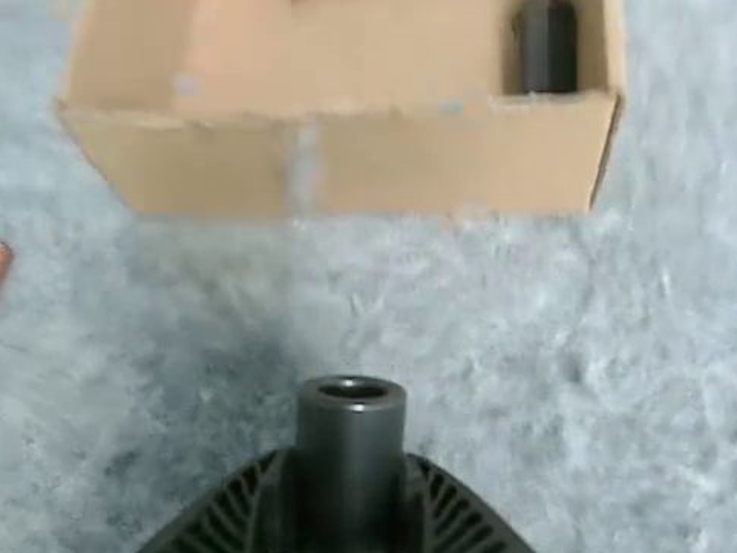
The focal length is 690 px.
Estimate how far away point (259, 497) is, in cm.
11.1
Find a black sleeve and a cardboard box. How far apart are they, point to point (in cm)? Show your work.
Black sleeve: at (350, 431), depth ~ 11.5 cm
Cardboard box: at (333, 157), depth ~ 19.3 cm
Difference across the image ~ 6.7 cm
Depth difference = 19.3 - 11.5 = 7.8 cm
Distance = sqrt(difference across the image**2 + depth difference**2) = sqrt(6.7**2 + 7.8**2) = 10.3 cm
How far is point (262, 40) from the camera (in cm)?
25.4
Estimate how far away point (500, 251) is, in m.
0.210
